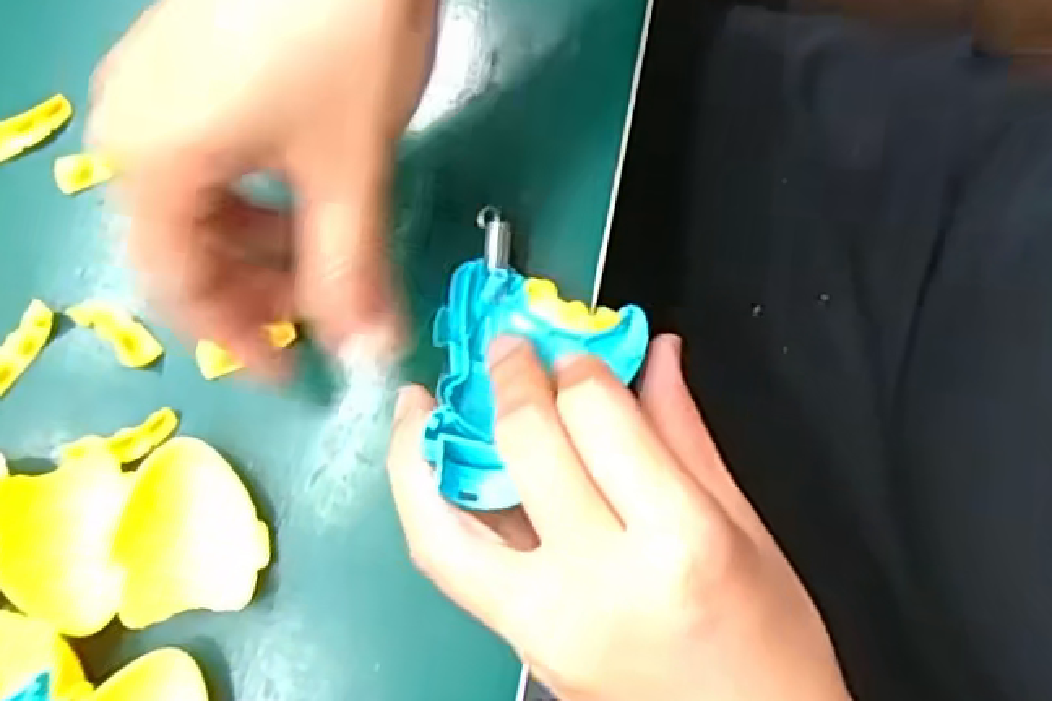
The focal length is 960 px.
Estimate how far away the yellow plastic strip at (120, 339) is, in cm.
28.1
